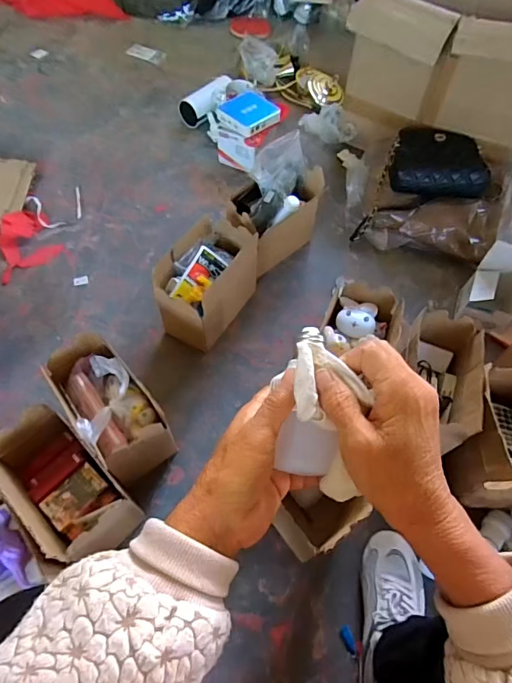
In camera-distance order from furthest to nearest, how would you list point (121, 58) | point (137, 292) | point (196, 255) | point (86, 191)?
point (121, 58) → point (86, 191) → point (137, 292) → point (196, 255)

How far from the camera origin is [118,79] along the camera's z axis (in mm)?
1446

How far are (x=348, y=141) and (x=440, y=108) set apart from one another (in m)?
0.259

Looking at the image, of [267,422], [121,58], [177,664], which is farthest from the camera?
[121,58]

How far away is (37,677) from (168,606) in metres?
0.066

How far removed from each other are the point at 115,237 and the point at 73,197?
20.2 cm

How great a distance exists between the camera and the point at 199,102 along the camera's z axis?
4.178 ft

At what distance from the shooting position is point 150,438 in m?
0.658

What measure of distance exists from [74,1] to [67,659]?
7.280 feet

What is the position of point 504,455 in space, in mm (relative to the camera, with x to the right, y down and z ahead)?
(362, 166, 630)

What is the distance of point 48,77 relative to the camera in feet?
4.668

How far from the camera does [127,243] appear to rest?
105.1cm

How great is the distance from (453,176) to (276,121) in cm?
46.2

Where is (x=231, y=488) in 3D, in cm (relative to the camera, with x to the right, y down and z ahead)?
(-1.5, 9.0, 26.6)

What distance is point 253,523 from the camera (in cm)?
28.4

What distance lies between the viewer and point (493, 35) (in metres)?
0.923

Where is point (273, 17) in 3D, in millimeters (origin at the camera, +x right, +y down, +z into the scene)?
(64, -1208, 1618)

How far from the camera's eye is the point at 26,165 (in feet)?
3.838

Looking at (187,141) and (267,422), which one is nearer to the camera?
(267,422)

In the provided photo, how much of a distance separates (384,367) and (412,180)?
0.897 metres

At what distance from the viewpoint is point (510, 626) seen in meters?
0.232

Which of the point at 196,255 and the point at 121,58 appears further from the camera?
the point at 121,58

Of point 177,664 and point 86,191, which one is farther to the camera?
point 86,191
